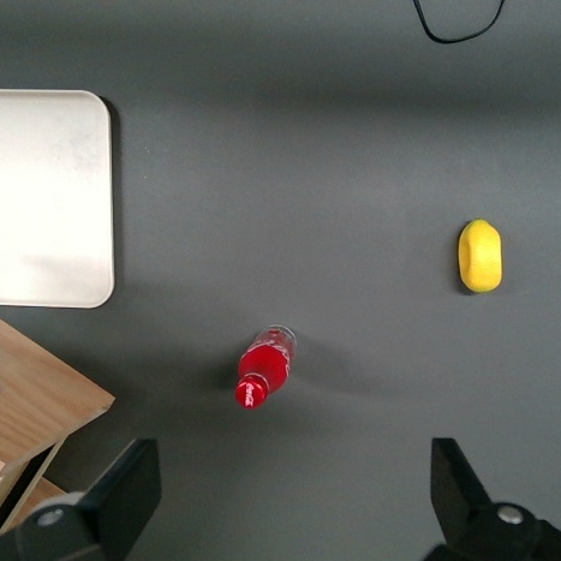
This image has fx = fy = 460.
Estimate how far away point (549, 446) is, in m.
0.606
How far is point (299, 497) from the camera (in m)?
0.625
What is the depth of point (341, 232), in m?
0.583
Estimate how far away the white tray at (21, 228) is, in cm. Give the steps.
Real size ~ 27.2 cm
Edges: (21, 90), (21, 304)
Size in the image = 304 - 90 = 214 px
Depth = focal length * real size / size in the image = 460 * 27.2 / 214 = 58.5 cm
